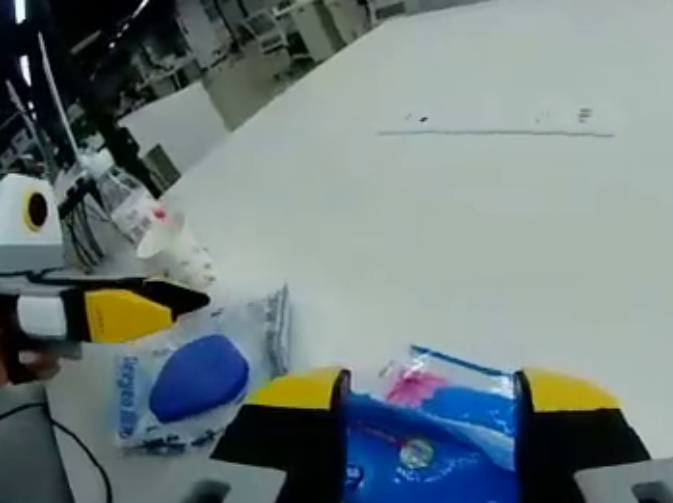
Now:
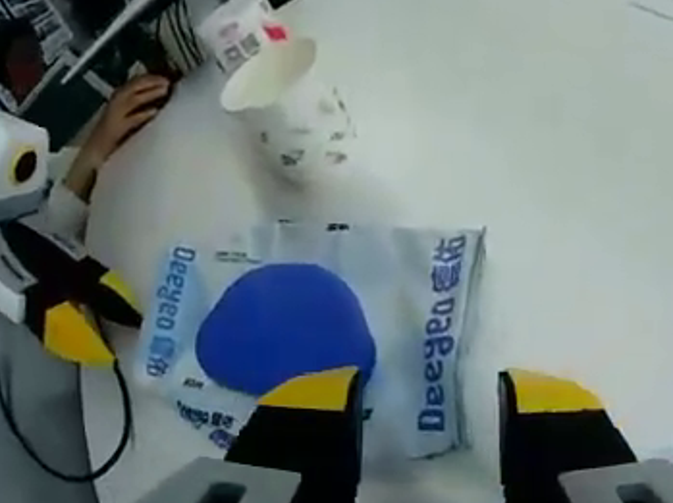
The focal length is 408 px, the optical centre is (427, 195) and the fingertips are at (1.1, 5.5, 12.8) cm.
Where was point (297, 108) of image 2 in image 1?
[181, 250]
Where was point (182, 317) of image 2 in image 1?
[136, 397]
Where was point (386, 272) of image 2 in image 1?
[247, 325]
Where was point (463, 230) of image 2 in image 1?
[277, 291]
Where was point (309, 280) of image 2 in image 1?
[209, 345]
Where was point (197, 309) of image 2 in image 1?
[145, 388]
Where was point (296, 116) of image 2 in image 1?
[181, 254]
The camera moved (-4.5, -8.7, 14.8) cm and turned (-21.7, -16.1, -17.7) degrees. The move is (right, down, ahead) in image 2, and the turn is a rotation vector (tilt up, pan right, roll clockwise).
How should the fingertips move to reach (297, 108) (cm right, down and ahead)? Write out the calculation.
In image 1: (181, 250)
Lens distortion: noticeable, but triangulation still works here
Corrected for the turn = (181, 250) rotated by (21.7, 16.1, 17.7) degrees = (328, 41)
Disparity in y = 41 − 108 = -67 px
Pixels from centre = 41 − 195 = -154 px
Depth = (focal length × move down − pixels from centre × move ahead) ÷ disparity = (408 × (-8.7) − (-154) × 14.8) ÷ (-67) = (-3549.6 − (-2279.2)) ÷ (-67) = -1270.4 ÷ (-67) = 19.0 cm
Right of the camera ≈ -6.4 cm
Down from the camera ≈ -4.3 cm
From the fingertips = (right, down, depth) − fingertips = (-6.4, -4.3, 19.0) − (1.1, 5.5, 12.8) = (-7.5, -9.8, 6.2) cm
Between the fingers? no
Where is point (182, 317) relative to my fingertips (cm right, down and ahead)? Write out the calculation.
In image 1: (136, 397)
Lens distortion: too large to triangulate
Estimated depth ≈ 21.0 cm
Right of the camera ≈ -15.1 cm
Down from the camera ≈ 7.5 cm
From the fingertips = (right, down, depth) − fingertips = (-15.1, 7.5, 21.0) − (1.1, 5.5, 12.8) = (-16.2, 2.0, 8.2) cm
Between the fingers? no
